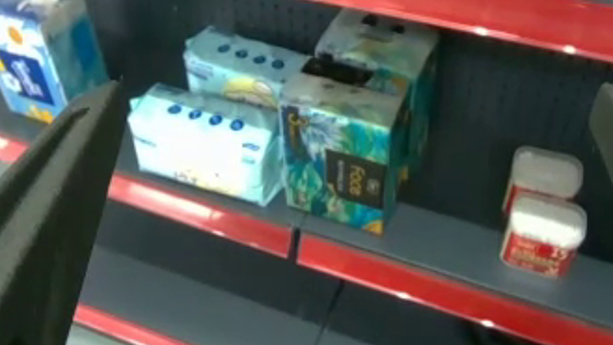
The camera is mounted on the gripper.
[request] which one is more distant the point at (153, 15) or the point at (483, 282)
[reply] The point at (153, 15)
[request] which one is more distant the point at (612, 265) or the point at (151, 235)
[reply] The point at (151, 235)
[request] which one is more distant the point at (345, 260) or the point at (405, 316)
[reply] The point at (405, 316)
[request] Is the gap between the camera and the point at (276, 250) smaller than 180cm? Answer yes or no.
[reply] Yes
